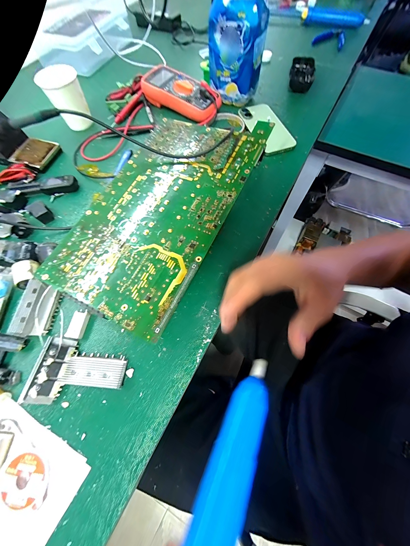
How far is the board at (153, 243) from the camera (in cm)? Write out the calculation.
Edges: (263, 122), (140, 337)
Physical size parallel to the image plane ≈ 37.3 cm
Size in the image = √((263 − 140)² + (337 − 122)²) = 248 px
Focal length ≈ 210 px
Depth = focal length × physical size / size in the image = 210 × 37.3 / 248 = 31.6 cm
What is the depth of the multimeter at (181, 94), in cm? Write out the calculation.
Edges: (141, 77), (219, 109)
Physical size parallel to the image plane ≈ 18.2 cm
Size in the image = √((219 − 141)² + (109 − 77)²) = 84 px
Depth = focal length × physical size / size in the image = 210 × 18.2 / 84 = 45.5 cm
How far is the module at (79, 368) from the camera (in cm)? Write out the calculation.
Edges: (30, 373), (125, 373)
Physical size parallel to the image plane ≈ 11.0 cm
Size in the image = 125 − 30 = 95 px
Depth = focal length × physical size / size in the image = 210 × 11.0 / 95 = 24.3 cm
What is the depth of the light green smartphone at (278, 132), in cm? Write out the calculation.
Edges: (250, 106), (282, 151)
Physical size parallel to the image plane ≈ 11.3 cm
Size in the image = √((282 − 250)² + (151 − 106)²) = 55 px
Depth = focal length × physical size / size in the image = 210 × 11.3 / 55 = 43.1 cm
